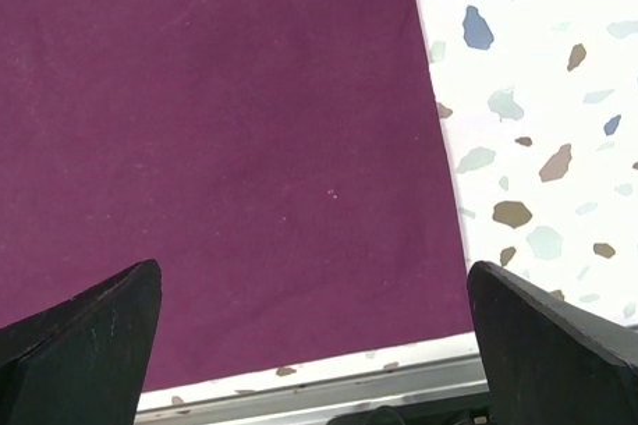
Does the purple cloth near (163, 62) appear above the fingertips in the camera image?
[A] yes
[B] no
A
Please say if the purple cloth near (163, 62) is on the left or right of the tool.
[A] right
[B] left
B
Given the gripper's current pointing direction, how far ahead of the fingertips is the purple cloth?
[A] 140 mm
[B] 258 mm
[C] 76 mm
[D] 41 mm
A
